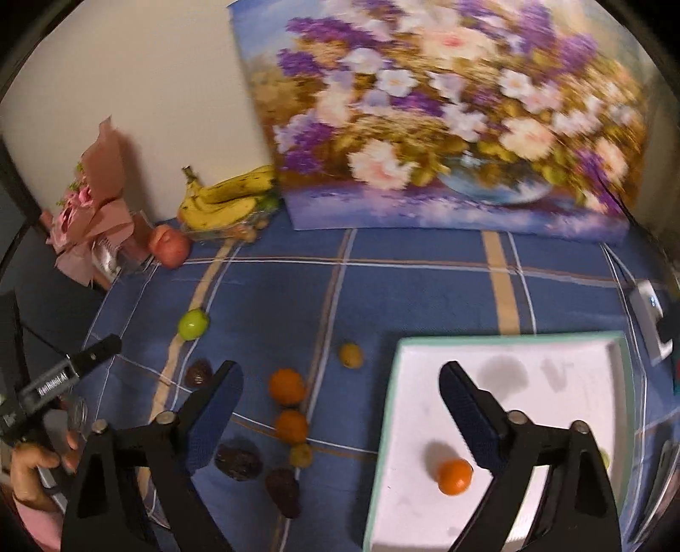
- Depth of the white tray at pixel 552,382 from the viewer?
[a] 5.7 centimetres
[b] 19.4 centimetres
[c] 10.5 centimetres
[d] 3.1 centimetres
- [b]
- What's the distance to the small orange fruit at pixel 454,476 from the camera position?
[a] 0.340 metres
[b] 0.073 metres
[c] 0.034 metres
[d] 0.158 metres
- [d]
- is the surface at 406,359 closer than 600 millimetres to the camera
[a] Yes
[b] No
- [a]
